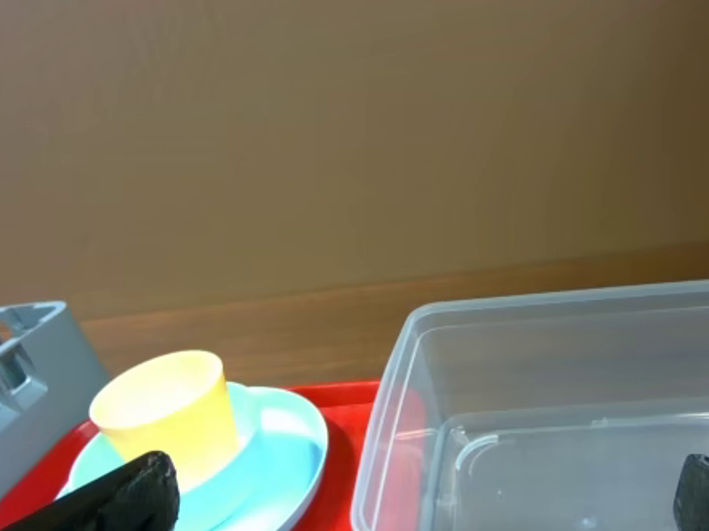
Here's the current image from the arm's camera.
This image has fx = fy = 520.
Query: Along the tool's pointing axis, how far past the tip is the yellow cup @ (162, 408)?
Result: 0.181 metres
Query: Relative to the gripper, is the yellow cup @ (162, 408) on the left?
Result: yep
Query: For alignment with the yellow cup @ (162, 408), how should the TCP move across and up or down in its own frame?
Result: left by 0.160 metres; down by 0.125 metres
